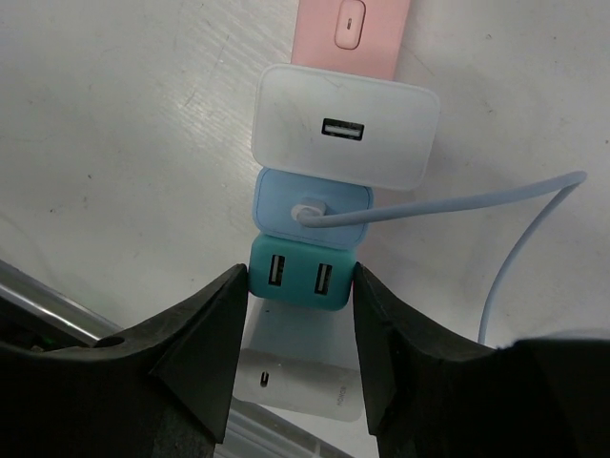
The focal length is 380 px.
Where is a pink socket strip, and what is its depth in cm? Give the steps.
Location: (353, 37)
Edges: (297, 25), (401, 40)
Span in the image = √((401 − 297)² + (40 − 25)²) = 105 px
Physical span ≈ 4.2 cm
Depth = focal length × physical span ÷ span in the image = 380 × 4.2 ÷ 105 = 15.2 cm
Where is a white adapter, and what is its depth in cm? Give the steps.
Location: (335, 126)
Edges: (255, 113), (432, 142)
Span in the image = √((432 − 255)² + (142 − 113)²) = 179 px
Physical span ≈ 5.2 cm
Depth = focal length × physical span ÷ span in the image = 380 × 5.2 ÷ 179 = 11.0 cm
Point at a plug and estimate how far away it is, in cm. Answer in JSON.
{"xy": [293, 272], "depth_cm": 13.9}
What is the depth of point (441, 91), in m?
0.180
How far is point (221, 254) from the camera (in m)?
0.225
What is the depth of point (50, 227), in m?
0.229
